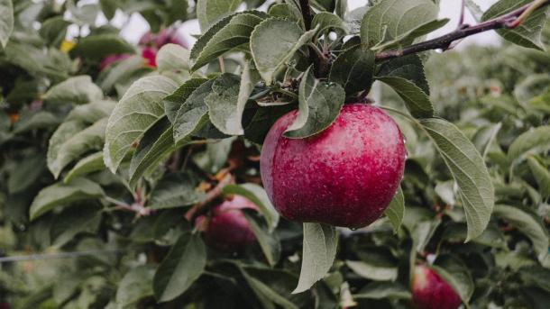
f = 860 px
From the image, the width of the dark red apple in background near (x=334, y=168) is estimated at 7.8 centimetres.
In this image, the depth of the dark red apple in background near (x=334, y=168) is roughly 45.4 centimetres.
